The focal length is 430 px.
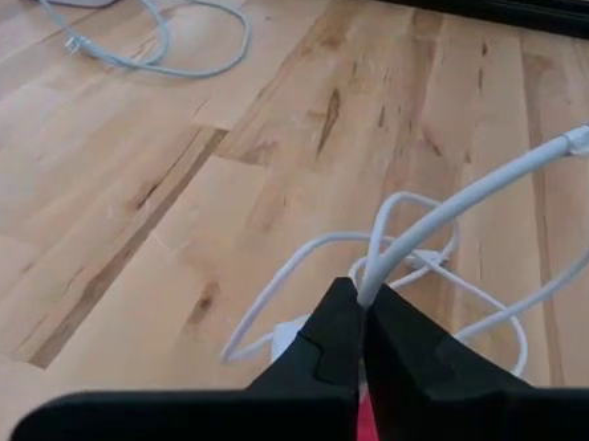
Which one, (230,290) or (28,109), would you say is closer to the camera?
(230,290)

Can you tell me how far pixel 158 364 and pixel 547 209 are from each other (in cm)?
23.9

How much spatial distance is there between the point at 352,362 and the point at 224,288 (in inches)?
6.31

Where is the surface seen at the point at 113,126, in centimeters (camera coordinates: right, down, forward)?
(-12.2, -6.4, 29.8)

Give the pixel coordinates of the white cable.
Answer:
(495,182)

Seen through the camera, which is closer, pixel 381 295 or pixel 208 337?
pixel 381 295

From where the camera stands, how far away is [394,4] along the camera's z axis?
453 mm

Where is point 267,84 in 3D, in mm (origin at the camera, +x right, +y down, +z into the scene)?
(-21, -107, 341)

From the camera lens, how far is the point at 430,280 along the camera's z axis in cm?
22.3

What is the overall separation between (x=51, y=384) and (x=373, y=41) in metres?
0.36

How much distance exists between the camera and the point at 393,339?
0.233 feet

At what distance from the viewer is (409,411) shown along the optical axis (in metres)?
0.06

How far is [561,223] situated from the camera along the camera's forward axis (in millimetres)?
252

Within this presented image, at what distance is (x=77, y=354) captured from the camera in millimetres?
193

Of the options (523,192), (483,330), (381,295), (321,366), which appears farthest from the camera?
(523,192)

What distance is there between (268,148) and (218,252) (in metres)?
0.09

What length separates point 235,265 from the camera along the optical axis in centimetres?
22.6

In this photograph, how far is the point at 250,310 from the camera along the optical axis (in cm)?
20.9
